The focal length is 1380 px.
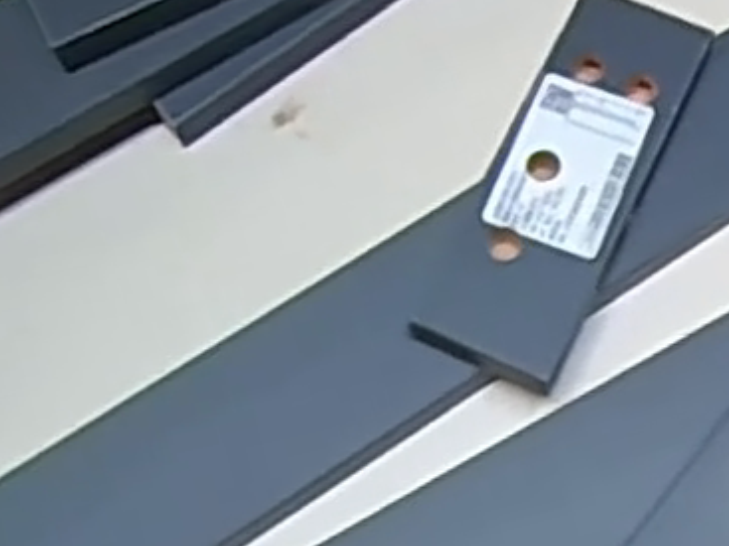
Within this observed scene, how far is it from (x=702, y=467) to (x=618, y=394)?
3.9cm

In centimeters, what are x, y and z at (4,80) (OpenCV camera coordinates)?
(-12.4, -6.8, 50.0)

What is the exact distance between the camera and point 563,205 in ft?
1.483

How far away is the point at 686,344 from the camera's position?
0.449 m

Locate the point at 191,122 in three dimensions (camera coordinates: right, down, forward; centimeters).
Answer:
(-6.2, -5.5, 51.5)

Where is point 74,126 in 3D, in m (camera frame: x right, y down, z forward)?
(-0.102, -0.053, 0.508)

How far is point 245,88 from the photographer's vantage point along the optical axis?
1.707ft

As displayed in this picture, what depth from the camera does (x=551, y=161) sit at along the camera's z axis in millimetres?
460

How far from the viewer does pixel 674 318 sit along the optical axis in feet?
1.504

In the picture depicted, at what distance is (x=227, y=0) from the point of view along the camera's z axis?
1.683ft

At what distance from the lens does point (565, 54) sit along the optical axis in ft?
1.562

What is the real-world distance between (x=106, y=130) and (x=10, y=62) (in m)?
0.040

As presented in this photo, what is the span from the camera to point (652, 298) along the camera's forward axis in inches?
18.48

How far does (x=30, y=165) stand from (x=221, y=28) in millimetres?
83

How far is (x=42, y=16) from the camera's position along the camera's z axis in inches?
19.61
